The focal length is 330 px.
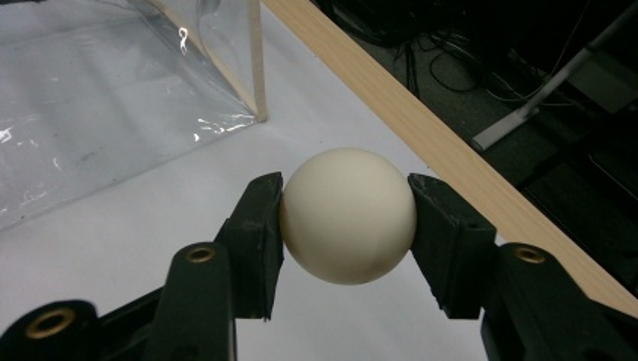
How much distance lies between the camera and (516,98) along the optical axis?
58.74 inches

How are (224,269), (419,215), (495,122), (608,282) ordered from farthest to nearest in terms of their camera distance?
(495,122) > (608,282) > (419,215) > (224,269)

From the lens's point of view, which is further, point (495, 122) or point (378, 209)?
point (495, 122)

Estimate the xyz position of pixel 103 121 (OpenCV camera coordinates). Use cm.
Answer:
(-19.9, -5.5, 30.1)

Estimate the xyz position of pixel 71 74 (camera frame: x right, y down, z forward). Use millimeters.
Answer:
(-245, -105, 322)

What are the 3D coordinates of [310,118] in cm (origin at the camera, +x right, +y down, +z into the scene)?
(-0.8, -6.7, 35.5)

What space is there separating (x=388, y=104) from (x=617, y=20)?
3.829ft

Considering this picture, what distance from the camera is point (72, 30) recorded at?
1.156 ft

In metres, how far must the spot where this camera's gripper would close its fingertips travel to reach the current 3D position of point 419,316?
0.196

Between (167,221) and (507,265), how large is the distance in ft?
0.834

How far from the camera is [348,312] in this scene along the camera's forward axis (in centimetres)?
25.3

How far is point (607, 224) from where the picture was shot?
48.44 inches

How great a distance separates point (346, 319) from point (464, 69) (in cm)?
162.9

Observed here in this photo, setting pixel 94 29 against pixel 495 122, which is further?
pixel 495 122

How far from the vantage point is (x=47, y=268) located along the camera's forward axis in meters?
0.226

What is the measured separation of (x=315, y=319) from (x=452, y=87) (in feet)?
4.870

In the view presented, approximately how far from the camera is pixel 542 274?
0.200 ft

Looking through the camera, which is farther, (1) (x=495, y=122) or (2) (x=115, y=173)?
(1) (x=495, y=122)

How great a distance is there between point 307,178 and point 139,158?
0.832 ft

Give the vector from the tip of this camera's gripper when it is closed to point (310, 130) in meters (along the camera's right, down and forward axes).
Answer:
(-0.017, -0.059, 0.234)

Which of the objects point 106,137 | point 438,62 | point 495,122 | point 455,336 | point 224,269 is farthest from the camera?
point 438,62

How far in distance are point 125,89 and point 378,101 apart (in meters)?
0.285

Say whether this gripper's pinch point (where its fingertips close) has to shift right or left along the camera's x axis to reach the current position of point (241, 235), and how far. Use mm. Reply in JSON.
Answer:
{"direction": "left", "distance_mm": 25}

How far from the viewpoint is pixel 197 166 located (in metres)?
0.295

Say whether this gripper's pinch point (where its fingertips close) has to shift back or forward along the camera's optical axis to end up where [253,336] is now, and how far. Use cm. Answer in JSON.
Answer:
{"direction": "forward", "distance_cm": 11.8}

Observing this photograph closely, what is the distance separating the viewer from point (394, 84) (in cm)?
44.9

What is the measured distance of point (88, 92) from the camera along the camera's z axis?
12.40 inches
